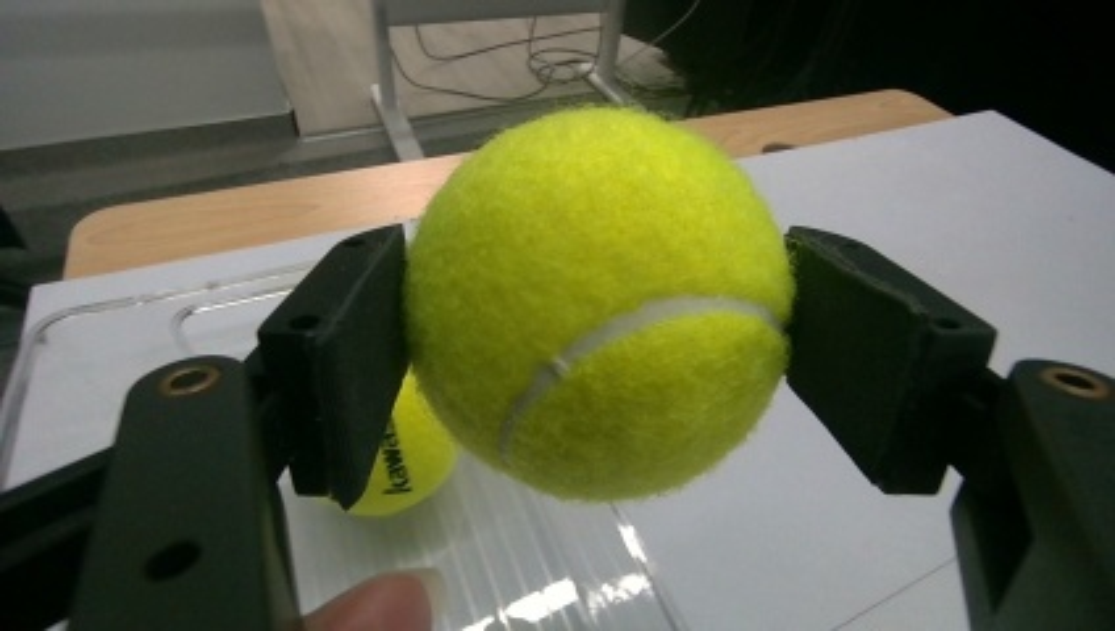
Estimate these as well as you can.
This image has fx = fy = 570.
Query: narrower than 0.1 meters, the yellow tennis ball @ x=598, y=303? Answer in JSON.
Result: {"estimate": true}
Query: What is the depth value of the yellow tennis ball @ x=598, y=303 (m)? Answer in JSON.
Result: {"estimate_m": 0.07}
